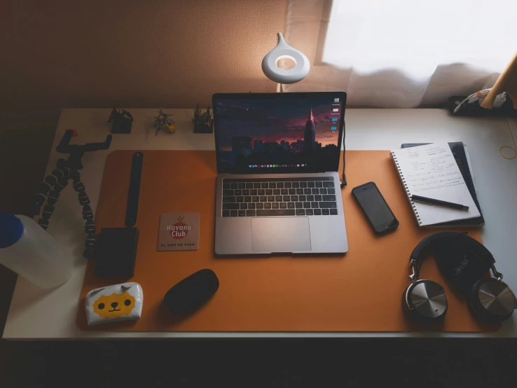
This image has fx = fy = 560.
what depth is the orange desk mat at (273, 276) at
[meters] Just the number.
1.241
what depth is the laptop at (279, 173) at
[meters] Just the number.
1.342
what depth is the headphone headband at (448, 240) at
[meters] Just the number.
1.255
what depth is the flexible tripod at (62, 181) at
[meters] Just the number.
1.268
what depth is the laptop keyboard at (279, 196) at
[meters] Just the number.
1.321
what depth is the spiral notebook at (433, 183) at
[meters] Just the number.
1.330
